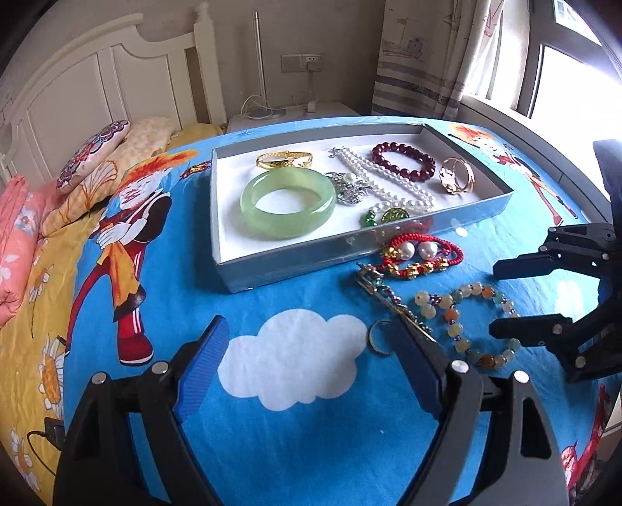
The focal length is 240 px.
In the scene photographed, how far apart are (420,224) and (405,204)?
0.159 feet

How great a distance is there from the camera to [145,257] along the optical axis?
0.579ft

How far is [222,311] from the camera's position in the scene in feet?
0.477

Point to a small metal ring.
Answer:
[379,342]

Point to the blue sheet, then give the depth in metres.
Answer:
(272, 447), 0.093 metres

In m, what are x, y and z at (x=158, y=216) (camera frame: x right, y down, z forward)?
(-0.158, -0.042, 0.211)

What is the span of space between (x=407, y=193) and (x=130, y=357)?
0.902 ft

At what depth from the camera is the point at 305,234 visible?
7.14 inches

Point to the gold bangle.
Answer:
(283, 159)

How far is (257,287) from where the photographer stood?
15.6 cm

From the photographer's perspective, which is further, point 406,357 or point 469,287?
point 469,287

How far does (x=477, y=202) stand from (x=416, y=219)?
7.5 centimetres

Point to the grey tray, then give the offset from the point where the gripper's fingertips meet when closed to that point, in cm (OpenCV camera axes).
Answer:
[388,241], offset (5.5, -4.5, 3.1)

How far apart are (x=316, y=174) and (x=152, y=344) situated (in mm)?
188

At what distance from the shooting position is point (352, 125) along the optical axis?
0.265 meters

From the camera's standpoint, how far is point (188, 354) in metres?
0.079

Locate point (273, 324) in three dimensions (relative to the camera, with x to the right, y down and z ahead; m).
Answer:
(-0.022, 0.041, 0.140)

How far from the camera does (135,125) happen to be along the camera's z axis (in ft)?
2.170

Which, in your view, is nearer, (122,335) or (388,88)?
(122,335)

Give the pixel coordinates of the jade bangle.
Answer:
(287,202)

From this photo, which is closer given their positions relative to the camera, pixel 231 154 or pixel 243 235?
pixel 243 235

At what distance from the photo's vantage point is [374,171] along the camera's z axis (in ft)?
0.793

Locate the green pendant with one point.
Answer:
(388, 216)
